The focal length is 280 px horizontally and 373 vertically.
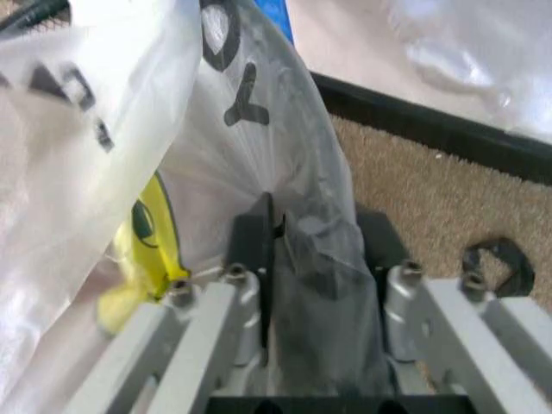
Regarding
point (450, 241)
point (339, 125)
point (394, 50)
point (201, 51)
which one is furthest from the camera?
point (339, 125)

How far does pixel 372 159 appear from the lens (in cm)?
35.3

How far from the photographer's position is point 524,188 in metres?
0.305

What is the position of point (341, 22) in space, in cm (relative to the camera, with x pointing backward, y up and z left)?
(-26.2, 13.2, -6.5)

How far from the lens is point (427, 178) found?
1.092 ft

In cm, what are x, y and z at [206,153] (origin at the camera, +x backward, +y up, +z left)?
(-15.3, 2.3, 3.6)

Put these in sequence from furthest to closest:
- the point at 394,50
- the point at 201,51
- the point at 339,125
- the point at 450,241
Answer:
the point at 339,125 > the point at 450,241 > the point at 394,50 > the point at 201,51

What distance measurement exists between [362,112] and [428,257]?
150 mm

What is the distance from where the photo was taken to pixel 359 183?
1.155 ft

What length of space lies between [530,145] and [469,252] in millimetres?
97

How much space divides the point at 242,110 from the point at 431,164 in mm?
283

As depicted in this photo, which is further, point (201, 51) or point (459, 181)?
point (459, 181)

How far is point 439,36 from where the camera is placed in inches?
5.78

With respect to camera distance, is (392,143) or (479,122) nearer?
(479,122)

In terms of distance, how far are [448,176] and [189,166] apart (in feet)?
1.003

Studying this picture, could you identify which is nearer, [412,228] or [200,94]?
[200,94]

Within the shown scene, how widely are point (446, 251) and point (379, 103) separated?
0.147m

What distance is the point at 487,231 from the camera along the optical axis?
0.307 metres

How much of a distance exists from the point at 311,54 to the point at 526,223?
0.891 ft

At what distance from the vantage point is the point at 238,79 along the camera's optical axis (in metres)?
0.138

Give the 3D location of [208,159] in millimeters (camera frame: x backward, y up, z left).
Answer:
(-153, 20, 35)

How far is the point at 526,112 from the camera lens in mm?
249

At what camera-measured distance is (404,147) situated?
1.134 feet
